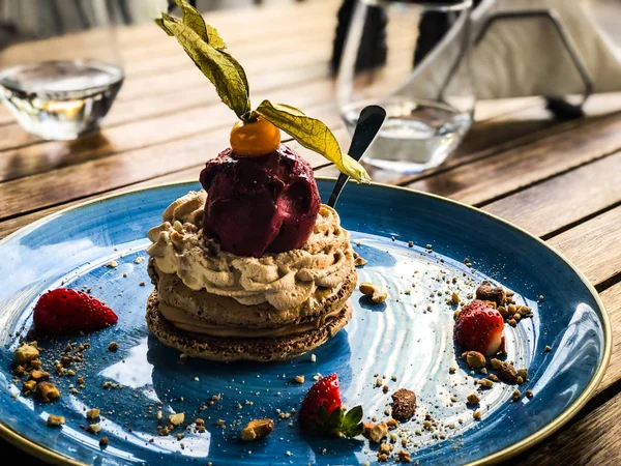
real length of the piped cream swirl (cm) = 8.5
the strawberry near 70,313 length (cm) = 3.4
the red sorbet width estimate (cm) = 4.8
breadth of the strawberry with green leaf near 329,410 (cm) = 2.5
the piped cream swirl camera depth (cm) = 50.9
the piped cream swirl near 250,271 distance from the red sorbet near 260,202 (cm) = 2.9
